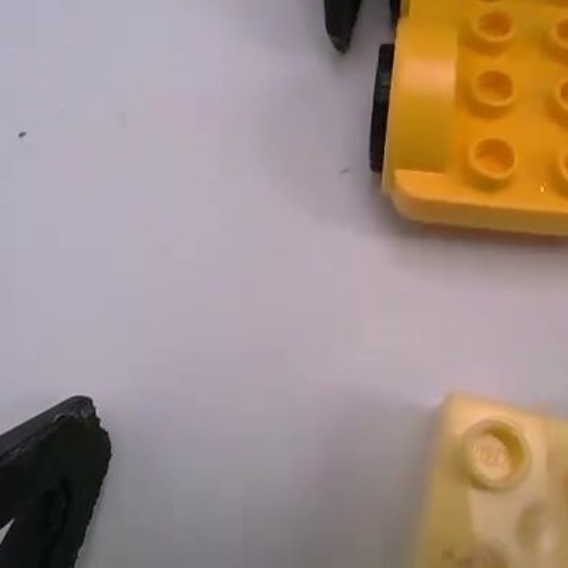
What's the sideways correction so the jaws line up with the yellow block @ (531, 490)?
For the yellow block @ (531, 490): 2.3 centimeters right.
